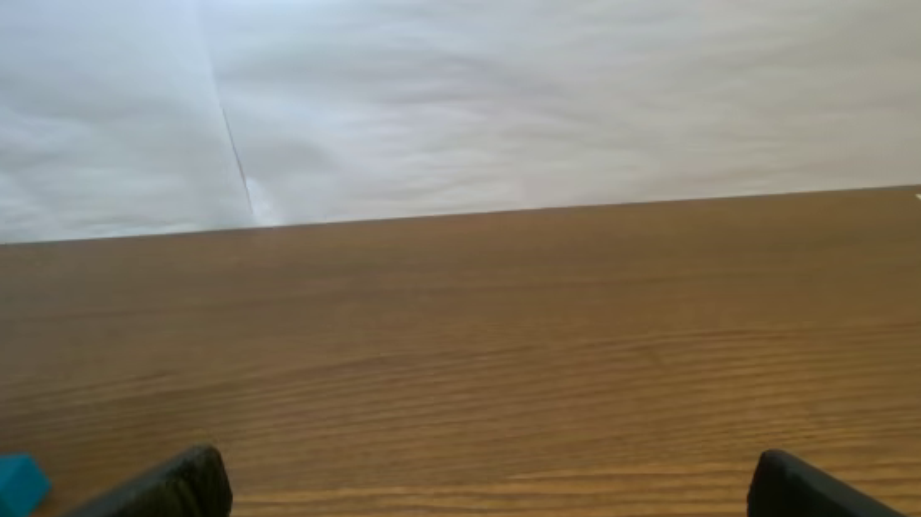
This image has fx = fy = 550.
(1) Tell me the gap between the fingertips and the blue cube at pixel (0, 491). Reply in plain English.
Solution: approx 32.8 cm
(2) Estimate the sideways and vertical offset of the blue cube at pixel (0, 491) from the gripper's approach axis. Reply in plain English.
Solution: Move 26.1 cm left and 15.0 cm down.
